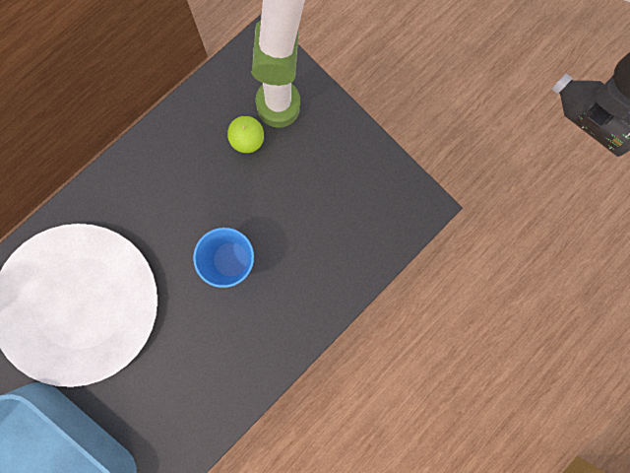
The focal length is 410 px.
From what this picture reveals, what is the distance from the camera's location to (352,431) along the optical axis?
4.212 ft

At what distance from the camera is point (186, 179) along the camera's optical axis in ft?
2.348

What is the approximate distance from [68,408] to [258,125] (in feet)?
1.798

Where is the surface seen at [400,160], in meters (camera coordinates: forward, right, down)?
(0.744, 0.155, -0.139)

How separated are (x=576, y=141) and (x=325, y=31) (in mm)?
956

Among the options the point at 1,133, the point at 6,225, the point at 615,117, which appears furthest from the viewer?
the point at 6,225

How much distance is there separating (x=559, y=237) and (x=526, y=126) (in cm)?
40.1

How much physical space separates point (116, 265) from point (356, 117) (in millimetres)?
493

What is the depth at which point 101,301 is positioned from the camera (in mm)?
683

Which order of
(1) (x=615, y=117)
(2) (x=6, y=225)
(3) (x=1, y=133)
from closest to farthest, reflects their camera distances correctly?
1. (1) (x=615, y=117)
2. (3) (x=1, y=133)
3. (2) (x=6, y=225)

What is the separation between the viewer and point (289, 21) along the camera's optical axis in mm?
453

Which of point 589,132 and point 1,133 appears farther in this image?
point 1,133

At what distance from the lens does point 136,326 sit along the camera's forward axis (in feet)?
2.210

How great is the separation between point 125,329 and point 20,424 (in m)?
0.219

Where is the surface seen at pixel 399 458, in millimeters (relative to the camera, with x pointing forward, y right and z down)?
(1285, 265, 699)

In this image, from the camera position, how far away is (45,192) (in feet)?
4.152

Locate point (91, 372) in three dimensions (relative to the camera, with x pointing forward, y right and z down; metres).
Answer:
(0.658, -0.361, 0.220)

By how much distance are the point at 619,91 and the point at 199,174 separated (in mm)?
649

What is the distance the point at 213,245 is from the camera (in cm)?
67.5

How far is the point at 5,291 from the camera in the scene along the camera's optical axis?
2.171ft

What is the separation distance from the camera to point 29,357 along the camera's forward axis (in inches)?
25.82
